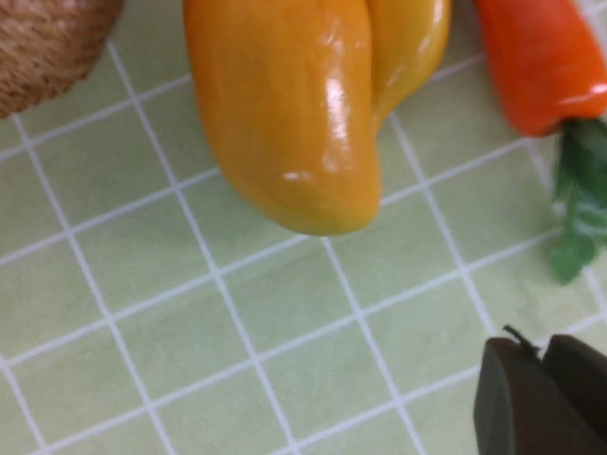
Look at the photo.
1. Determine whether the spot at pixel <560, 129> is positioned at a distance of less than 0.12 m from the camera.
No
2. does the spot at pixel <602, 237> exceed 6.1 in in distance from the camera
Yes
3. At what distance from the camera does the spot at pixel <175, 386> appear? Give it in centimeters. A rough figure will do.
23 cm
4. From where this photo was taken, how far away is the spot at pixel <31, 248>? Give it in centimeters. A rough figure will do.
23 cm
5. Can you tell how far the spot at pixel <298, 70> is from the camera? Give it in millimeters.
173 mm
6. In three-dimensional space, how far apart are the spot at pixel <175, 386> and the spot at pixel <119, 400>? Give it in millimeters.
23 mm
